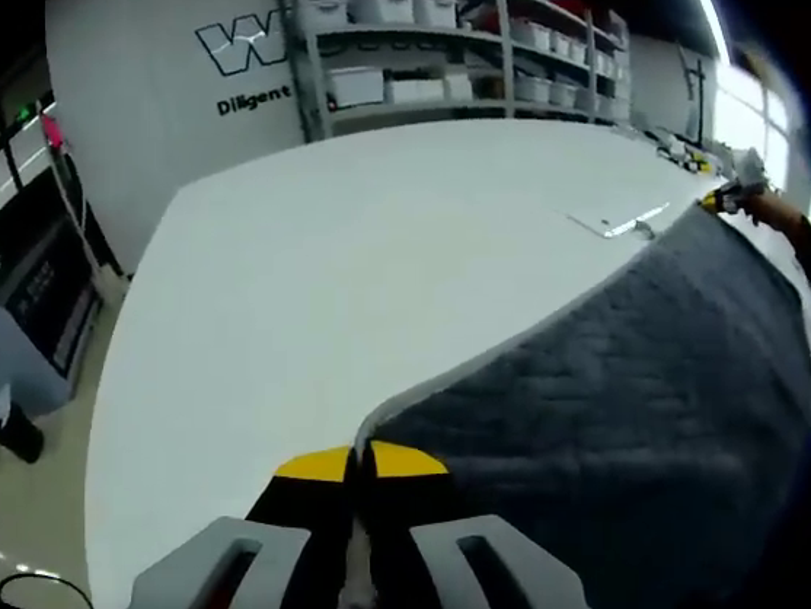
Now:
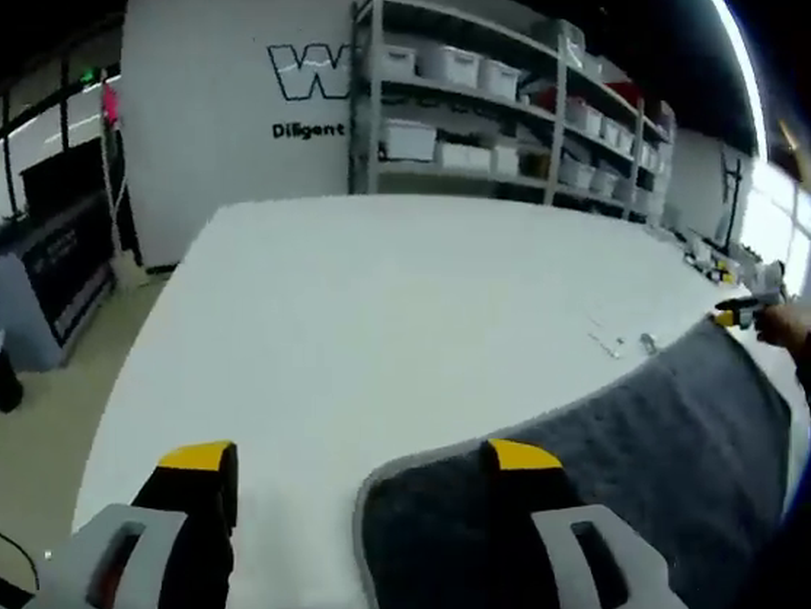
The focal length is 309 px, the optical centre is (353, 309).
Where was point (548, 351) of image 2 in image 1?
[542, 249]
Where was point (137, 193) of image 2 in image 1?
[99, 206]
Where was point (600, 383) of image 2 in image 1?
[605, 274]
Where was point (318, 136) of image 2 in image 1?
[264, 103]
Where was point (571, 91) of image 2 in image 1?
[513, 12]
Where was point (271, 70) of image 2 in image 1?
[204, 52]
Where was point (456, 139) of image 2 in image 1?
[404, 75]
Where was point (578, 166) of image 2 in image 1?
[534, 81]
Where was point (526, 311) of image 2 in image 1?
[510, 213]
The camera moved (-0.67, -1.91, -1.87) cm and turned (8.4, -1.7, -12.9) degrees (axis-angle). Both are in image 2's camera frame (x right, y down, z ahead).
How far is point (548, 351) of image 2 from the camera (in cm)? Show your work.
Match in image 1: (542, 249)
Lens distortion: too large to triangulate
Depth ≈ 23.4 cm
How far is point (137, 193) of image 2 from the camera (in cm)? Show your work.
Match in image 1: (99, 206)
Lens distortion: too large to triangulate
Depth ≈ 171.3 cm
